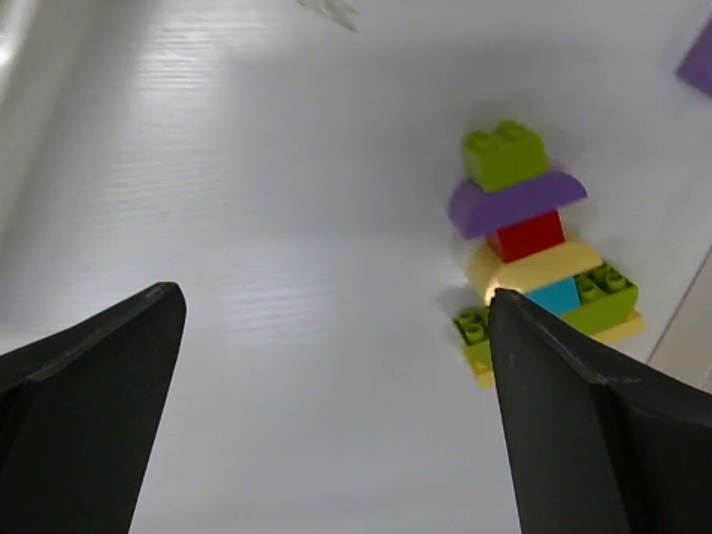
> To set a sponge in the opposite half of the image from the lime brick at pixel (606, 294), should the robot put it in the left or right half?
left
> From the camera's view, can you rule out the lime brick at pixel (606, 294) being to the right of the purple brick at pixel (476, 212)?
no
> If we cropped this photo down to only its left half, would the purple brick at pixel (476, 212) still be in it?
no
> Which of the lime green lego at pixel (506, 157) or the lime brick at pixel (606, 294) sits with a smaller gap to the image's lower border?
the lime brick
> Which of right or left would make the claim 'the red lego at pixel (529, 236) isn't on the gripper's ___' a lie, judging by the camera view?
right
